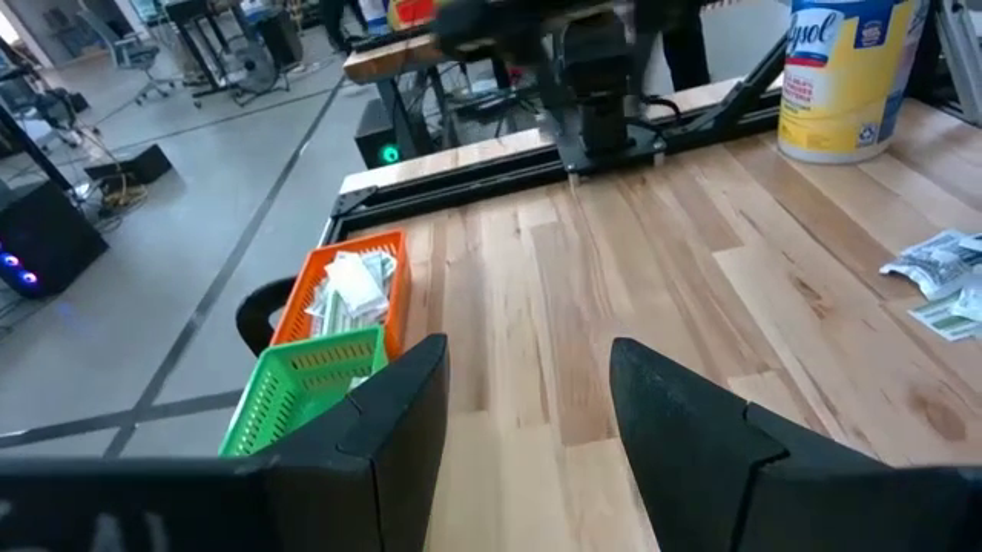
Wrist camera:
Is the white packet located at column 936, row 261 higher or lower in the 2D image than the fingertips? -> higher
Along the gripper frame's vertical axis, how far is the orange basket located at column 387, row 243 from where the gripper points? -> down: 88 millimetres
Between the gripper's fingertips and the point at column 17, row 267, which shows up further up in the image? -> the point at column 17, row 267
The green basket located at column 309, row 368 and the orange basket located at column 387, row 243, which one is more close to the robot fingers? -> the green basket
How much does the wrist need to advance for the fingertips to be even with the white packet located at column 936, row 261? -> ~277 millimetres
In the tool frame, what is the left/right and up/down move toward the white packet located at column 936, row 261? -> right: 341 millimetres, then down: 64 millimetres
